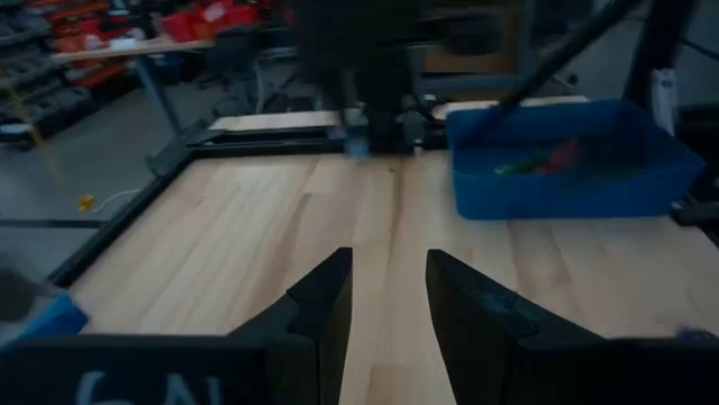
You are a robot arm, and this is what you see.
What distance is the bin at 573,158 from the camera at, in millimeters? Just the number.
504

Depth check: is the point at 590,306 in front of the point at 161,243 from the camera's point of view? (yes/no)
Yes.

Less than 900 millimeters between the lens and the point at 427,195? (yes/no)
Yes.

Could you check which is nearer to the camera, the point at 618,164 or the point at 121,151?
point at 618,164

